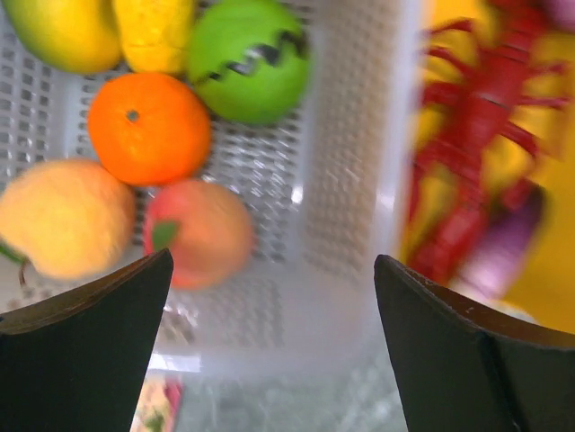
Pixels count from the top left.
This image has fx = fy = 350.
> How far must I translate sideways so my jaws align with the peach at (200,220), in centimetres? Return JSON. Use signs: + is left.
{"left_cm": 4.6}
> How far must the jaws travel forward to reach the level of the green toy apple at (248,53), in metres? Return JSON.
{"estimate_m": 0.122}
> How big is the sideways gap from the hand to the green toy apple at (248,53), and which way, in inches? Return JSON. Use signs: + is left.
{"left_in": 0.7}
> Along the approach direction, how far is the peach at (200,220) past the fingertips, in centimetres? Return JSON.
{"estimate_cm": 5.0}
